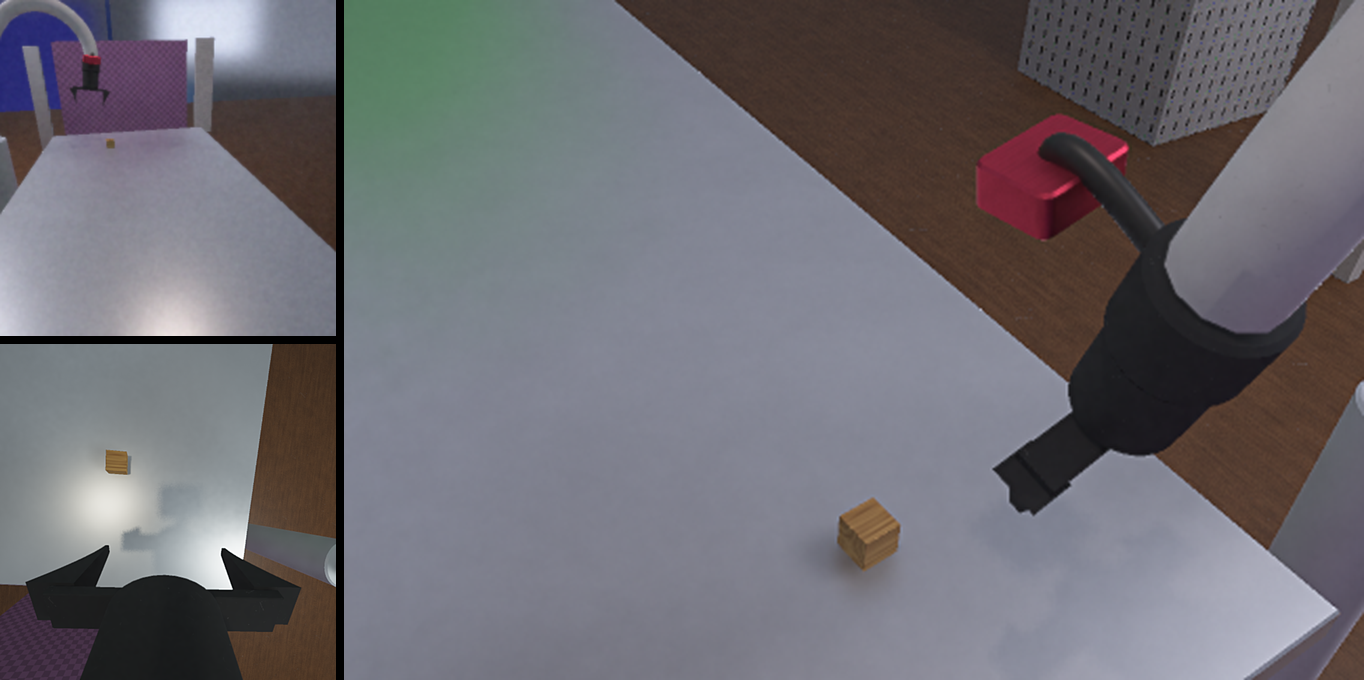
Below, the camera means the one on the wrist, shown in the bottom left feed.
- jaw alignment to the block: Left 6.8 cm and up 6.1 cm
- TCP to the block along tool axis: 12.1 cm
